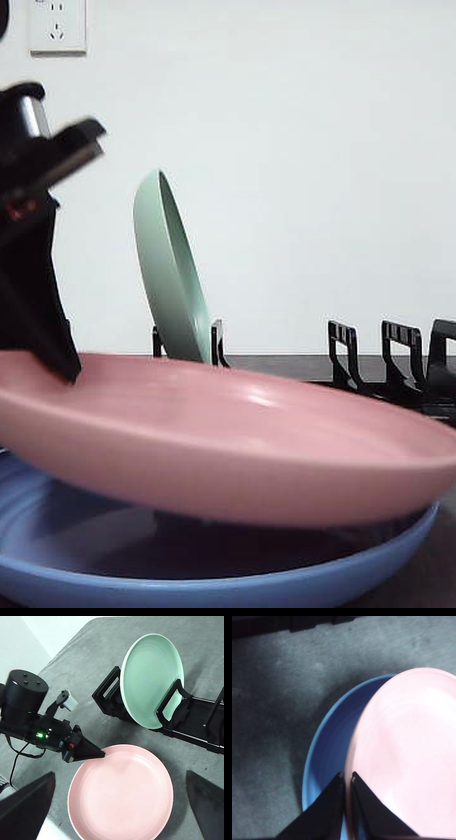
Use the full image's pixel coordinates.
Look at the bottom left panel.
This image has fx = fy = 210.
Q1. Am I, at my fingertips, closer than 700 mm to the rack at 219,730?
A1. Yes.

